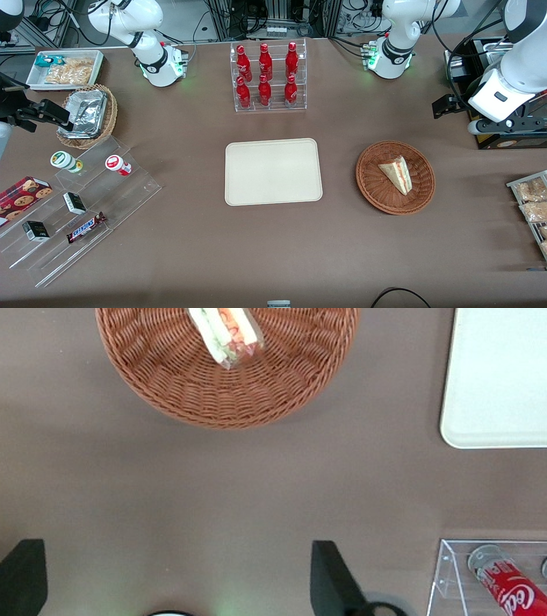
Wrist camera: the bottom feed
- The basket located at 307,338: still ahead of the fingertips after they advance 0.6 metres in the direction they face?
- nope
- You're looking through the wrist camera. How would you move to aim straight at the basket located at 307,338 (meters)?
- 0.125 metres to the right, 0.066 metres up
